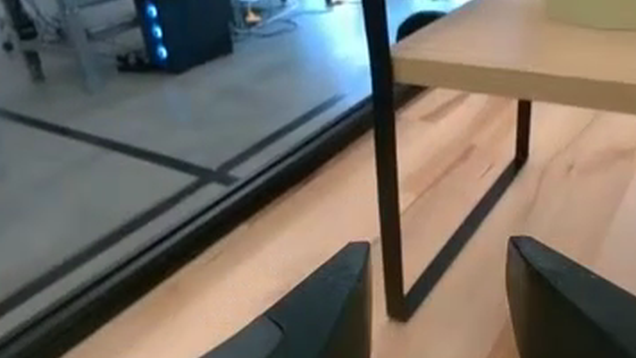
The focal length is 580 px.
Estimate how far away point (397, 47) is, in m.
0.257
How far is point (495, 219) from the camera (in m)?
0.394
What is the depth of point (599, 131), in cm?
49.6
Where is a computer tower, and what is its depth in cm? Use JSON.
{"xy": [184, 8], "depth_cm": 319.3}
